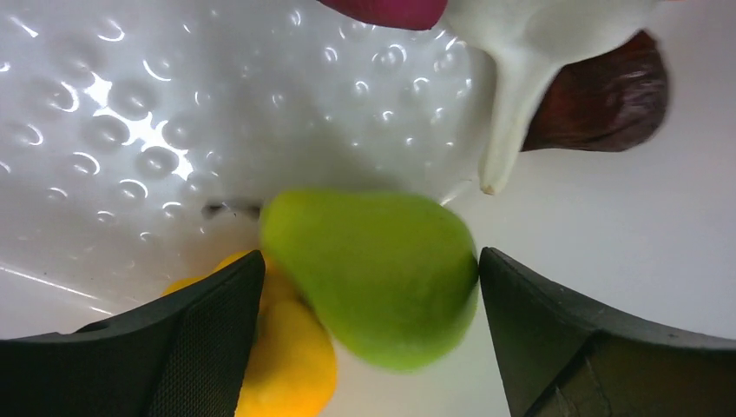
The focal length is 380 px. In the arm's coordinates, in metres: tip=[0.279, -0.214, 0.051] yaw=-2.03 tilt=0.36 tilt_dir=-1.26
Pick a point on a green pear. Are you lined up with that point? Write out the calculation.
Green pear: at (374, 249)
Where the gripper would land: (374, 257)
Gap right in the picture ≈ -0.003 m
Gap up in the picture ≈ 0.015 m
Picture right, in the arm's axes = (cos(yaw), sin(yaw)) = (cos(-2.03), sin(-2.03)) = (-0.443, -0.896)
Picture up, in the arm's axes = (-sin(yaw), cos(yaw)) = (0.896, -0.443)
Move = gap right × picture right + gap up × picture up = -0.003 × (-0.443, -0.896) + 0.015 × (0.896, -0.443) = (0.015, -0.004) m
Target = tip + move = (0.279, -0.214) + (0.015, -0.004) = (0.294, -0.218) m
Distance to move = √(0.015² + (-0.004)²) = 0.016 m
Lined up (within 0.02 m)? 0.016 < 0.02, so yes
